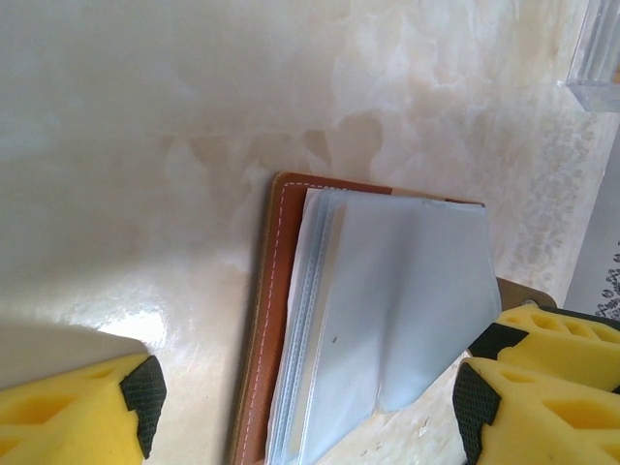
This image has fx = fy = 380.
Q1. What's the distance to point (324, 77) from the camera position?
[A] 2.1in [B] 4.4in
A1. [B] 4.4in

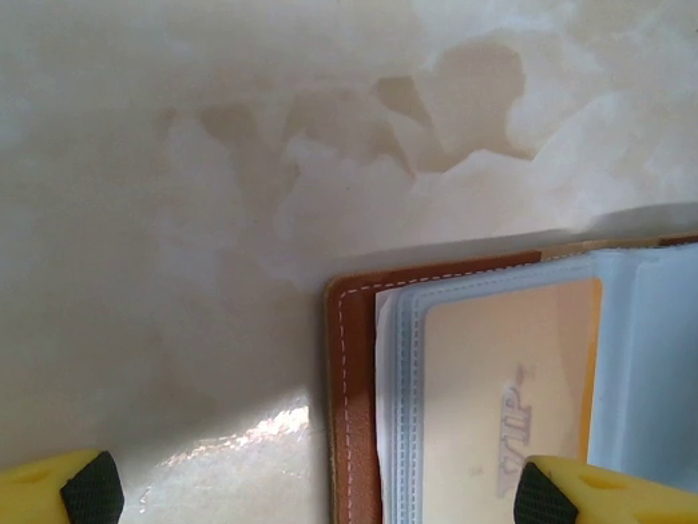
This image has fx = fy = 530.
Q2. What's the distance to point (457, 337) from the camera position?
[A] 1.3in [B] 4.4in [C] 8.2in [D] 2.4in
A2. [B] 4.4in

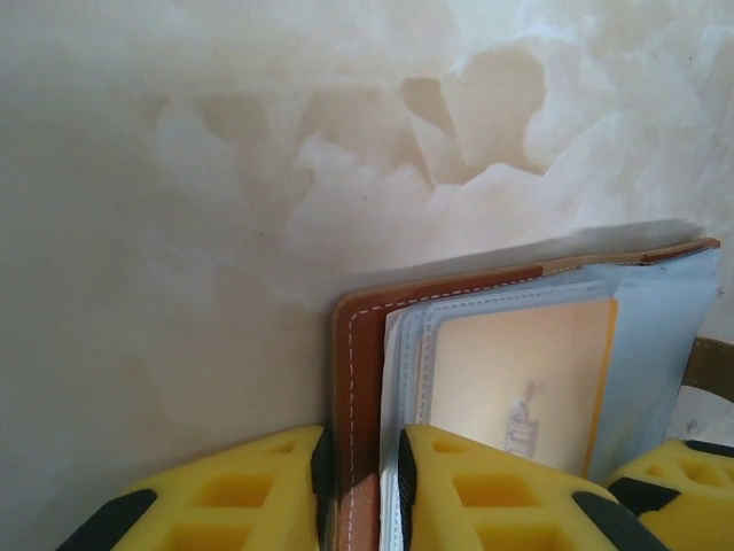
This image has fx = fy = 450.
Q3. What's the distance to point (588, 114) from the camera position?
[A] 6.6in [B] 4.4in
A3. [B] 4.4in

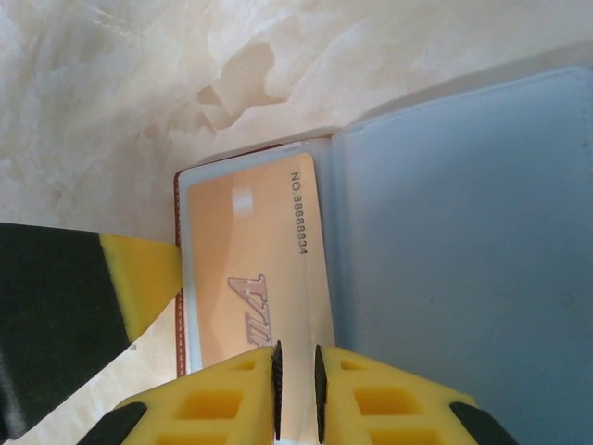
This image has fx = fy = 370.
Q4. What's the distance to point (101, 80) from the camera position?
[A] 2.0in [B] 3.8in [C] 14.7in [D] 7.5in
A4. [D] 7.5in

